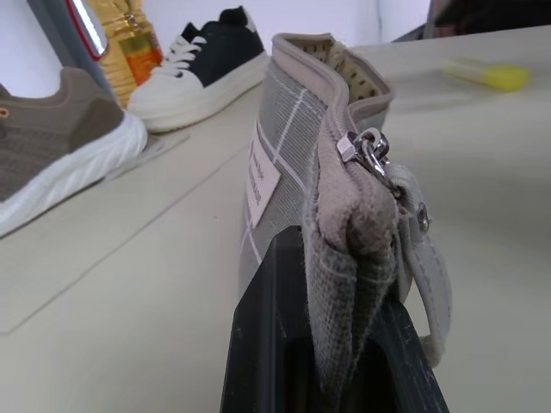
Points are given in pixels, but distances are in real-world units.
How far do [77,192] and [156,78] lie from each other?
0.607ft

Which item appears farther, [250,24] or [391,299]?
[250,24]

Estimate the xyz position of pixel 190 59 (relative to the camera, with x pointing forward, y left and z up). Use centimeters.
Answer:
(45.5, 11.4, 20.0)

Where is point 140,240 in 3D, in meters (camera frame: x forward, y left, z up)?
(0.254, 0.101, -0.024)

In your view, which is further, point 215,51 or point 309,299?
point 215,51

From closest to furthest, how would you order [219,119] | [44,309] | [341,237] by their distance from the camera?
[341,237], [44,309], [219,119]

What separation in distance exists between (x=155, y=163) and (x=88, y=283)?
18.1 centimetres

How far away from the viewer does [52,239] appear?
0.287 meters

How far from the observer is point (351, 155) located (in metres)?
0.071

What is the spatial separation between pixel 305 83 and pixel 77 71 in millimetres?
334

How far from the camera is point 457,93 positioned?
1.144 feet

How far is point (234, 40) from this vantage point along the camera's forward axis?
49.2cm

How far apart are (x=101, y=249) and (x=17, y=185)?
13.3 cm

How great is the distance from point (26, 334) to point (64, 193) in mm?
181

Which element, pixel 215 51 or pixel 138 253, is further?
pixel 215 51

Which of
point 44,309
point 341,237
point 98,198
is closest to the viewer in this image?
point 341,237

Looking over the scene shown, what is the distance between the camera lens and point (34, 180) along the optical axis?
0.320m

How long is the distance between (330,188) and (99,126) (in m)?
0.358

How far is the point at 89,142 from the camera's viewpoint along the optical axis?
13.72 inches

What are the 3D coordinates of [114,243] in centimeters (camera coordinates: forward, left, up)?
(25.8, 12.3, -2.8)

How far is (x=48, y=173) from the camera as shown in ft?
1.072

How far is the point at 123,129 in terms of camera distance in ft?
1.221

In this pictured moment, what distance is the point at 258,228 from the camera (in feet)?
0.479
